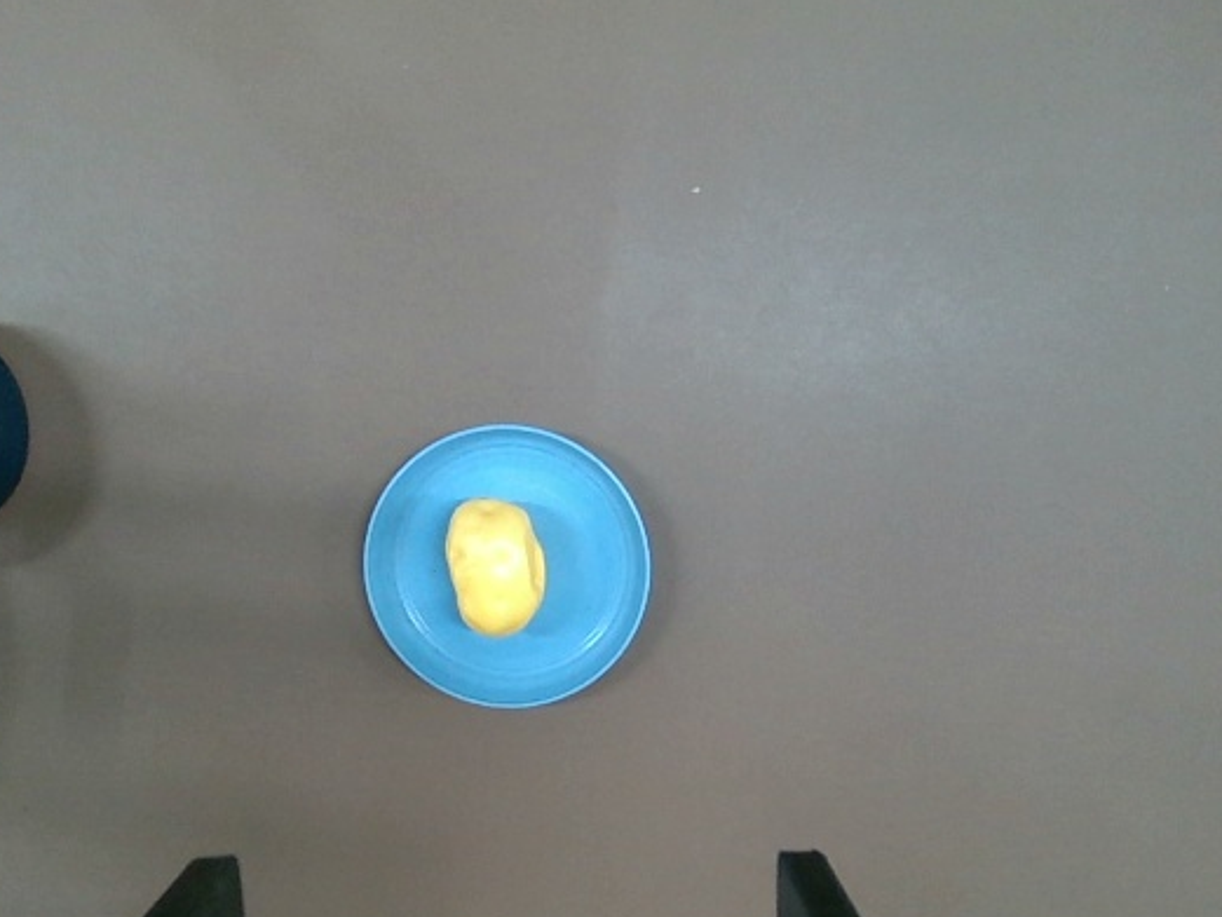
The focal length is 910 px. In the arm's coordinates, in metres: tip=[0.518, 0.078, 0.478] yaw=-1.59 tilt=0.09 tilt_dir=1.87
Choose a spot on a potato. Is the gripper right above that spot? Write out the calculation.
Potato: at (493, 566)
Going straight down, the gripper lands at: (609, 525)
Offset right in the picture ≈ -0.074 m
Offset up in the picture ≈ -0.020 m
Picture right, in the arm's axes = (cos(yaw), sin(yaw)) = (cos(-1.59), sin(-1.59)) = (-0.019, -1.000)
Picture up, in the arm's axes = (-sin(yaw), cos(yaw)) = (1.000, -0.019)
Move = offset right × picture right + offset up × picture up = -0.074 × (-0.019, -1.000) + (-0.020) × (1.000, -0.019) = (-0.019, 0.074) m
Target = tip + move = (0.518, 0.078) + (-0.019, 0.074) = (0.499, 0.152) m
Length of the move = √((-0.019)² + 0.074²) = 0.076 m
Lined up (within 0.02 m)? 0.076 ≥ 0.02, so no
